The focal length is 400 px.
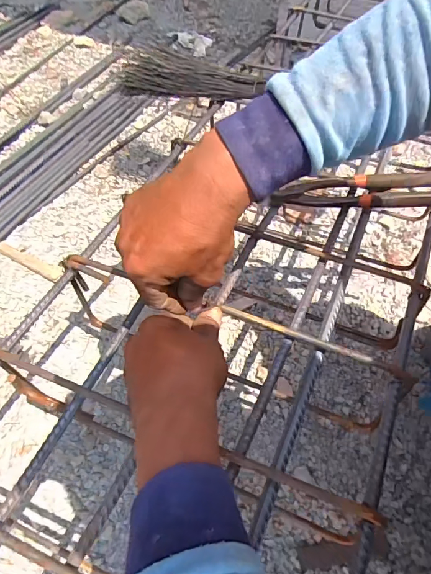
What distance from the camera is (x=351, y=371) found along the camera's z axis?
1.818 ft

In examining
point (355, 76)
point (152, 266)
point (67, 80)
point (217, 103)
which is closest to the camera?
point (355, 76)

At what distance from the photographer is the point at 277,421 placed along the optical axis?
1.670ft

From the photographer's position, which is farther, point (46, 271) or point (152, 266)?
point (46, 271)

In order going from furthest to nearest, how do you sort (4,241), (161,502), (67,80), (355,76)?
(67,80)
(4,241)
(355,76)
(161,502)

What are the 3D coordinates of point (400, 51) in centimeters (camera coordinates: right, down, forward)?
(10.3, -13.2, 22.8)

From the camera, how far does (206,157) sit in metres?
0.26

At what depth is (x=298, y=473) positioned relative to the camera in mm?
471

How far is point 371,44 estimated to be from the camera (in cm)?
23.2

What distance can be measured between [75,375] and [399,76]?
0.47m

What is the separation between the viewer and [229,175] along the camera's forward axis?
252 millimetres

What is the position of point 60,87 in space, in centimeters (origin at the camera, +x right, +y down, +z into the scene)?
(-36.5, -46.9, 95.5)

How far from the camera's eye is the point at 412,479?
0.48 m

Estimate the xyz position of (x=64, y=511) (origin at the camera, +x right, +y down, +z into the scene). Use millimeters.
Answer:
(-164, 244, 428)

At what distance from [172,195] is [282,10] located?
3.415 ft

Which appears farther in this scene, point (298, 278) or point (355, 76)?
point (298, 278)

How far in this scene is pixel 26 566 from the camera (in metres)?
0.40

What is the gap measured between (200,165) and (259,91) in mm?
387

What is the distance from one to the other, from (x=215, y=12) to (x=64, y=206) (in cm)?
88.6

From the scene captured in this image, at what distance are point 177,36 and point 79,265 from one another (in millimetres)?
936

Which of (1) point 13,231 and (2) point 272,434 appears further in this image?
(1) point 13,231

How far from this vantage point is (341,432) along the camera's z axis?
50.4 cm

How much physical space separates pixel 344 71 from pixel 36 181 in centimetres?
67.0
